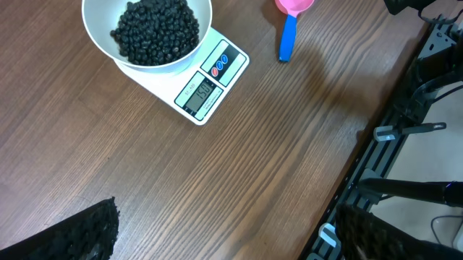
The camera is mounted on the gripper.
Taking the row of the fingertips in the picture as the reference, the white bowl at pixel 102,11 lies above it.
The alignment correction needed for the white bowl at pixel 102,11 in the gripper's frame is 7.2 inches to the left and 3.1 inches up.
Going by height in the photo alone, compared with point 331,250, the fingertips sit higher.
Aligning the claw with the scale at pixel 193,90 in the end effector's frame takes 2.5 inches to the left and 1.5 inches down.
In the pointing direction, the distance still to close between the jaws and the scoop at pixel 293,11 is 15.8 inches.
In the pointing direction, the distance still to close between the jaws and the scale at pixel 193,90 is 12.0 inches.
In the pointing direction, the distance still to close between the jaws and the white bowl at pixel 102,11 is 11.7 inches.
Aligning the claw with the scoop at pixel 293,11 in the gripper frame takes 4.3 inches to the right and 3.2 inches up.
